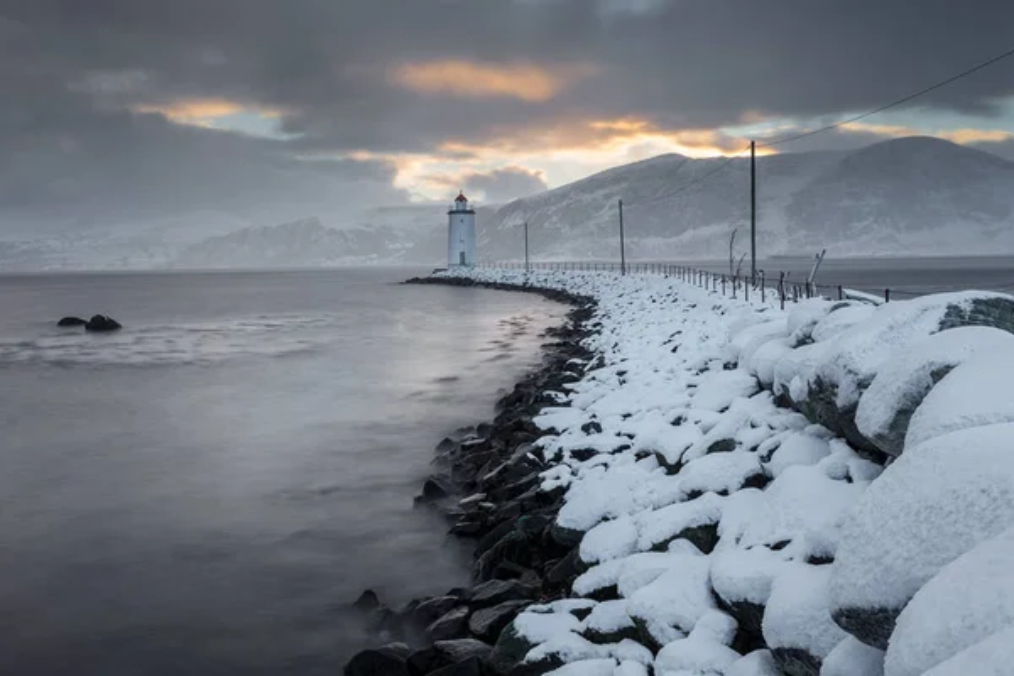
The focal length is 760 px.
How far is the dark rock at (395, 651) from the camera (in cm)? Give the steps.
Edge pixels: (382, 645), (411, 653)
Actual size ~ 28.6 cm
Size in the image = sqrt((411 - 382)**2 + (653 - 645)**2) = 30 px
Distance from the camera = focal length * actual size / size in the image = 760 * 28.6 / 30 = 724.5 cm
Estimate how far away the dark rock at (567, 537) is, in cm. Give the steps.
Edge pixels: (549, 530), (582, 539)
Actual size ~ 37.2 cm
Size in the image = sqrt((582 - 549)**2 + (539 - 530)**2) = 34 px
Distance from the camera = focal length * actual size / size in the image = 760 * 37.2 / 34 = 831.5 cm
